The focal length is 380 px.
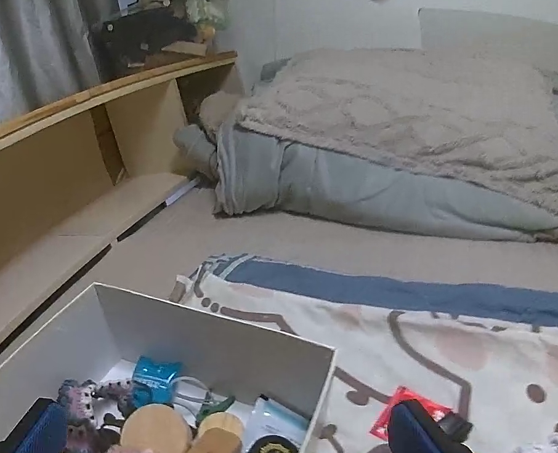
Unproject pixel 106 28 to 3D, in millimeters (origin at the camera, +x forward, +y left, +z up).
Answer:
(930, 473, 607)

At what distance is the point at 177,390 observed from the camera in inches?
14.18

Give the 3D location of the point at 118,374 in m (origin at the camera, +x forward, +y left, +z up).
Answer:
(0.388, 0.185, -0.169)

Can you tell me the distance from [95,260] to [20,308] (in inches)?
7.30

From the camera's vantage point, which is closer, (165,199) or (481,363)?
(481,363)

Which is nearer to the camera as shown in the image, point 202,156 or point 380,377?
point 380,377

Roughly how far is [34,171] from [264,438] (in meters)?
0.786

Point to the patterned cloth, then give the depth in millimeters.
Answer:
(504, 362), 346 millimeters

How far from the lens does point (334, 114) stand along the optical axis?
2.313 feet

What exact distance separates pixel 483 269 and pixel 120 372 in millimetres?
541

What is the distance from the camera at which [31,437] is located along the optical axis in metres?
0.070

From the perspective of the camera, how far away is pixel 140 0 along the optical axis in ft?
2.962

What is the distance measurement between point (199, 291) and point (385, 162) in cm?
41.0

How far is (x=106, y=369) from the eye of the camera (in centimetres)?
38.6

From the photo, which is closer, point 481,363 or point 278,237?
point 481,363

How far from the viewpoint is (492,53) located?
81.4 cm

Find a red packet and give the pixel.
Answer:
[403, 396]

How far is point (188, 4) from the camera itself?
877 millimetres

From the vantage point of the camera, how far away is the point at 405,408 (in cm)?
9.6
